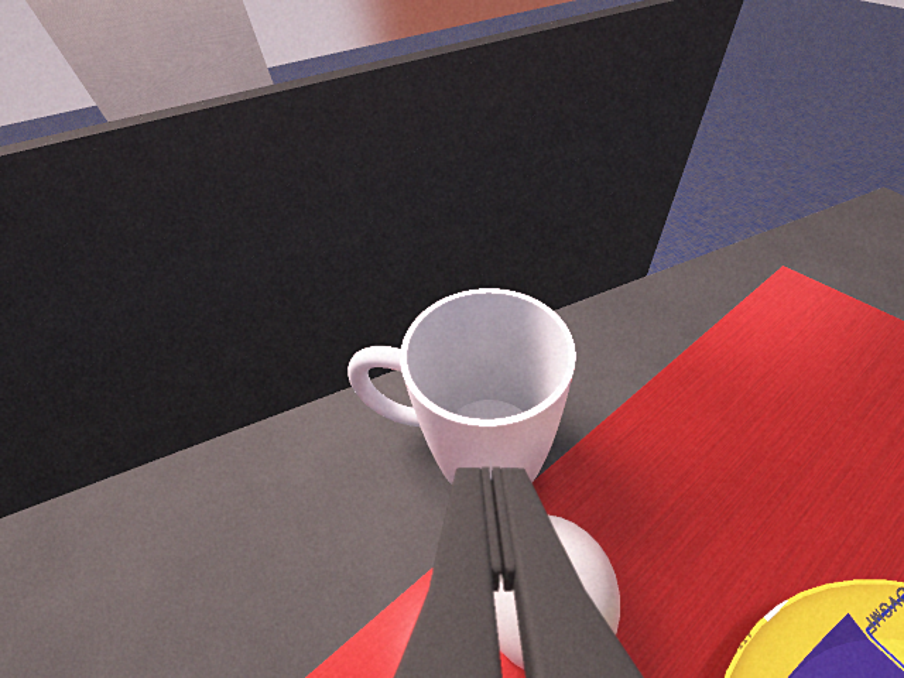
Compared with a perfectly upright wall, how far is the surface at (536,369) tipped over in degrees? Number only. 3
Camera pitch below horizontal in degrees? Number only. 49
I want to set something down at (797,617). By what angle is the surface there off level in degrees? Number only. 30
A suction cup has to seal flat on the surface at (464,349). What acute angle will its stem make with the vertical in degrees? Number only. 87
